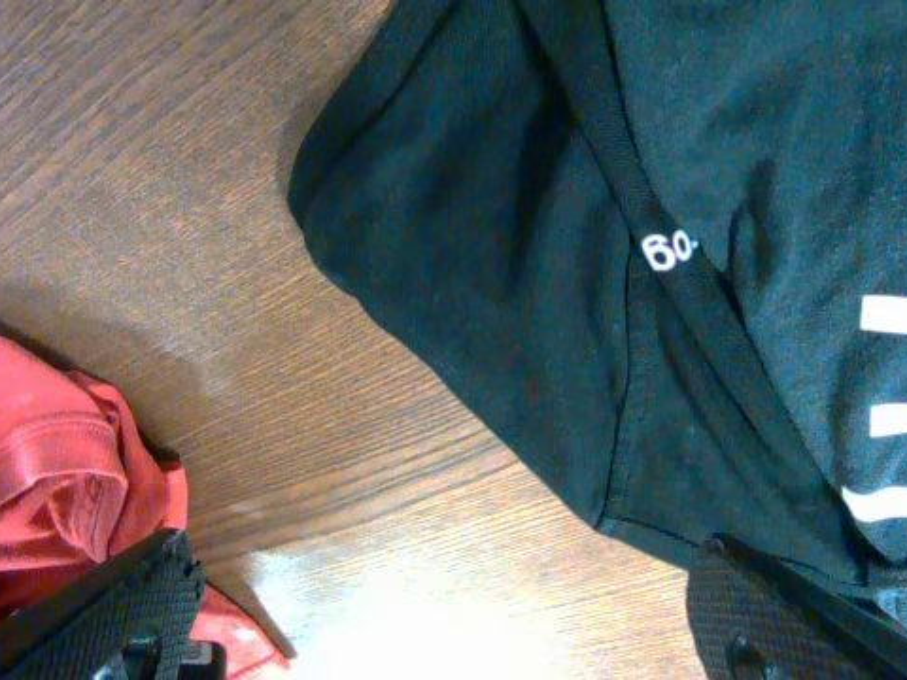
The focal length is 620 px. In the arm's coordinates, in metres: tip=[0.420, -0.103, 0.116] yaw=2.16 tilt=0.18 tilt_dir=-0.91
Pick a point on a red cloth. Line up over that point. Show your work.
Red cloth: pixel (8, 484)
Spot straight below the gripper: (505, 305)
Gap right in the picture ≈ -0.183 m
Gap up in the picture ≈ -0.079 m
Picture right, in the arm's axes = (cos(yaw), sin(yaw)) = (cos(2.16), sin(2.16)) = (-0.556, 0.831)
Picture up, in the arm's axes = (-sin(yaw), cos(yaw)) = (-0.831, -0.556)
Move = gap right × picture right + gap up × picture up = -0.183 × (-0.556, 0.831) + (-0.079) × (-0.831, -0.556) = (0.167, -0.108) m
Goal = tip + move = (0.420, -0.103) + (0.167, -0.108) = (0.587, -0.211) m
Distance to move = √(0.167² + (-0.108)²) = 0.199 m
Lined up to begin with (within 0.02 m)? 0.199 ≥ 0.02, so no
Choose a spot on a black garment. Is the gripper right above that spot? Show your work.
Black garment: pixel (785, 152)
Spot straight below the gripper: (505, 305)
Gap right in the picture ≈ 0.070 m
Gap up in the picture ≈ 0.048 m
Picture right, in the arm's axes = (cos(yaw), sin(yaw)) = (cos(2.16), sin(2.16)) = (-0.556, 0.831)
Picture up, in the arm's axes = (-sin(yaw), cos(yaw)) = (-0.831, -0.556)
Move = gap right × picture right + gap up × picture up = 0.070 × (-0.556, 0.831) + 0.048 × (-0.831, -0.556) = (-0.079, 0.031) m
Goal = tip + move = (0.420, -0.103) + (-0.079, 0.031) = (0.341, -0.072) m
Distance to move = √((-0.079)² + 0.031²) = 0.085 m
Lined up (within 0.02 m)? 0.085 ≥ 0.02, so no
